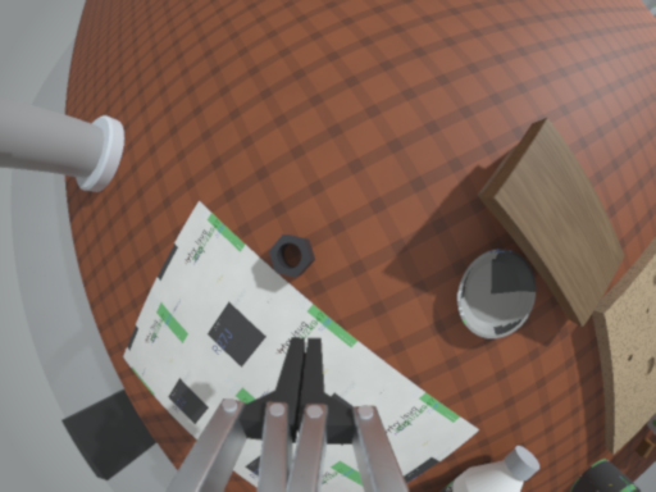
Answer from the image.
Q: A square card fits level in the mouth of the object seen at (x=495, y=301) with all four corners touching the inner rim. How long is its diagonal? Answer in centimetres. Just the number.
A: 5.6
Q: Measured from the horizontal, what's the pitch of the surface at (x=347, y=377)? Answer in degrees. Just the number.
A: 0
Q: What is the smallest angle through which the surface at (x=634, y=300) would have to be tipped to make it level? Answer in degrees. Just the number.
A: 0
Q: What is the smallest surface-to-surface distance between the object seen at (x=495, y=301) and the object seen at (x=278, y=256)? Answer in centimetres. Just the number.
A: 9.7
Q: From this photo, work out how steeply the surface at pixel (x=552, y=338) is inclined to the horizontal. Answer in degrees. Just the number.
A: 0
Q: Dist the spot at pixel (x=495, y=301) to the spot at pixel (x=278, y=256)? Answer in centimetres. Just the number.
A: 15.2
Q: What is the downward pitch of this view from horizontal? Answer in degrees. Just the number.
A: 79
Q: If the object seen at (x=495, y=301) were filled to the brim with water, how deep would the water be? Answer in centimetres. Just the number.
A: 0.8
